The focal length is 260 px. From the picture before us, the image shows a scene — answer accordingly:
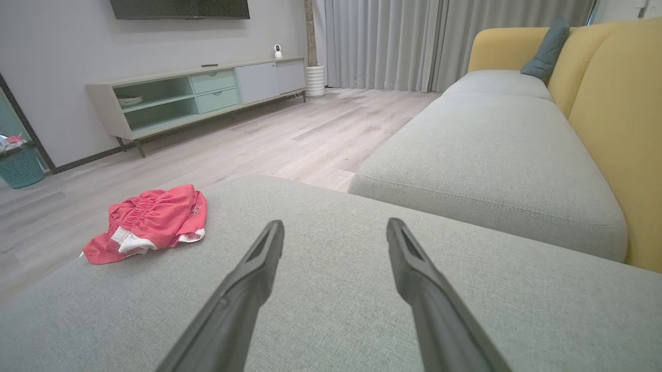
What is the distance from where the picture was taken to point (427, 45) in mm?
3097

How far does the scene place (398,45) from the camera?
329.9 cm

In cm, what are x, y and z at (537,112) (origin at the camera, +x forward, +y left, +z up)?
(95.6, -79.7, 36.6)

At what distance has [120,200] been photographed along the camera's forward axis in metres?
1.309

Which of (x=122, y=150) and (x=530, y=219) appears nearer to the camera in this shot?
(x=530, y=219)

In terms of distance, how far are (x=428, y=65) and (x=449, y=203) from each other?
3355 mm

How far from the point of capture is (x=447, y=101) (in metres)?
1.158

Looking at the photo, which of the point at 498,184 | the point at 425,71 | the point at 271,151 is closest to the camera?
the point at 498,184

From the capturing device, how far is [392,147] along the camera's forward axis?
0.719 meters

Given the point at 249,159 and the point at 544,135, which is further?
the point at 249,159

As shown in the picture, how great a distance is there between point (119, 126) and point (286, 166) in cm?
124.5

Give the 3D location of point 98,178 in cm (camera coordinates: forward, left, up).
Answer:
(157.8, 148.8, 18.2)

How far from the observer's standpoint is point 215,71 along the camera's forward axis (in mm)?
2095

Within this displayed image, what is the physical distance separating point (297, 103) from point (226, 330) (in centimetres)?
333.0

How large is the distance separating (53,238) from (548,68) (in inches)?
117.68

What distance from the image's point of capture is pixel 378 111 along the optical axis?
2577 millimetres

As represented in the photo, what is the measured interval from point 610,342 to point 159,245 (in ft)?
1.691

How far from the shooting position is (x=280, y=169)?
150.2cm

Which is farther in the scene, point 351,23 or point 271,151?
point 351,23

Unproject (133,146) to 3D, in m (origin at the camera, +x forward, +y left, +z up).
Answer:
(2.037, 1.615, 0.491)

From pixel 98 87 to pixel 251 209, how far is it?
1.948 metres

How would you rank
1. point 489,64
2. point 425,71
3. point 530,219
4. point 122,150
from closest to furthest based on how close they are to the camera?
point 530,219
point 122,150
point 489,64
point 425,71

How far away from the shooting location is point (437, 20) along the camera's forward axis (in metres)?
2.950
